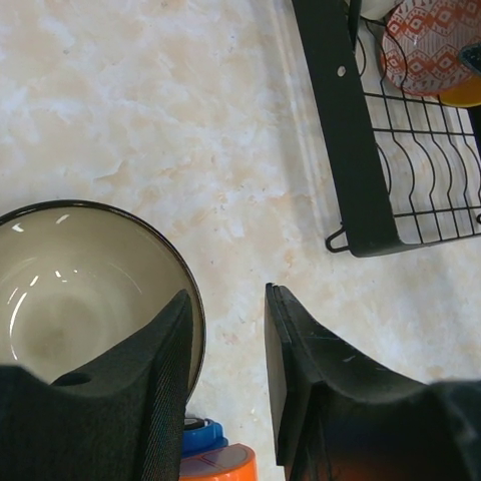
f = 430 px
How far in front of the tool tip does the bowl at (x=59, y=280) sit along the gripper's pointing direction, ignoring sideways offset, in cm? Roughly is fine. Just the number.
7
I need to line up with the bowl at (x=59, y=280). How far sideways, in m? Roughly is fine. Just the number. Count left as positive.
+0.11
